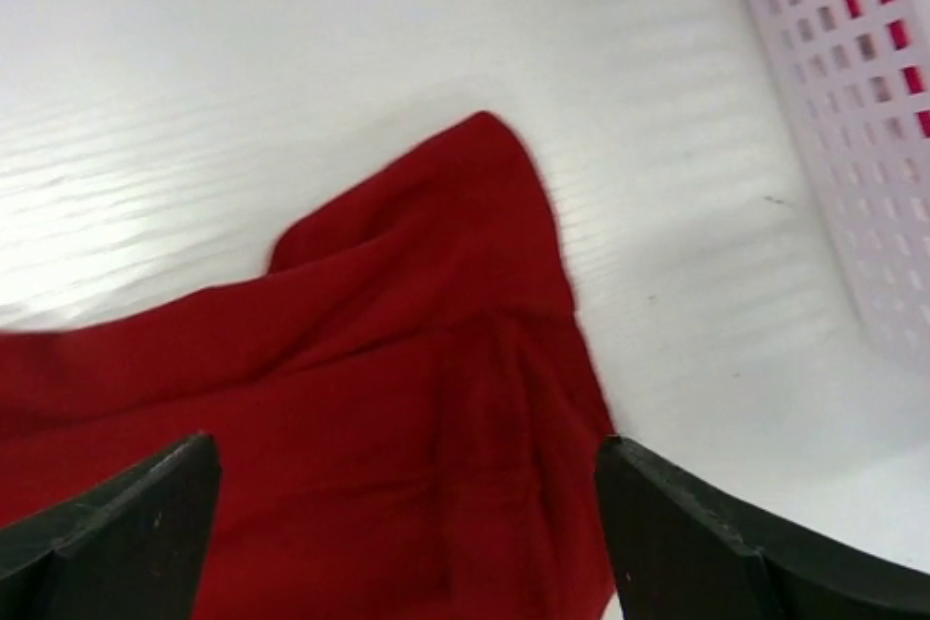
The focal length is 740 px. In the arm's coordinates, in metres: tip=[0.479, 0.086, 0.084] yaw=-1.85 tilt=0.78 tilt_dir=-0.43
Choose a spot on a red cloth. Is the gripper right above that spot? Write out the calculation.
Red cloth: pixel (395, 390)
Spot straight below the gripper: (371, 396)
Offset right in the image ≈ 0.008 m
Offset up in the image ≈ 0.001 m
Image right, in the arm's axes = (cos(yaw), sin(yaw)) = (cos(-1.85), sin(-1.85)) = (-0.276, -0.961)
Image up, in the arm's axes = (-sin(yaw), cos(yaw)) = (0.961, -0.276)
Move = offset right × image right + offset up × image up = 0.008 × (-0.276, -0.961) + 0.001 × (0.961, -0.276) = (-0.001, -0.008) m
Goal = tip + move = (0.479, 0.086) + (-0.001, -0.008) = (0.478, 0.078) m
Length of the move = √((-0.001)² + (-0.008)²) = 0.008 m
Lined up (within 0.02 m)? 0.008 < 0.02, so yes
